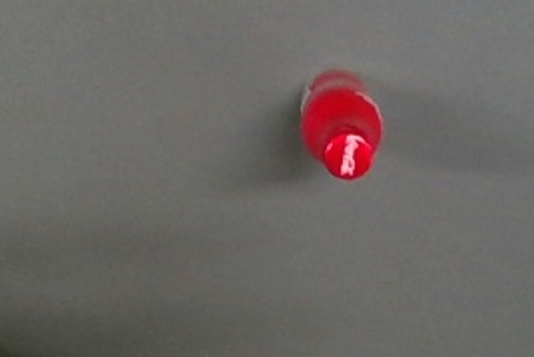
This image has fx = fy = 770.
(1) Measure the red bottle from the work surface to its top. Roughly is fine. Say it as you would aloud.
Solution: Nineteen centimetres.
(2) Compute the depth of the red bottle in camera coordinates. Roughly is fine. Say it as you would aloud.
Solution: Forty-four centimetres.
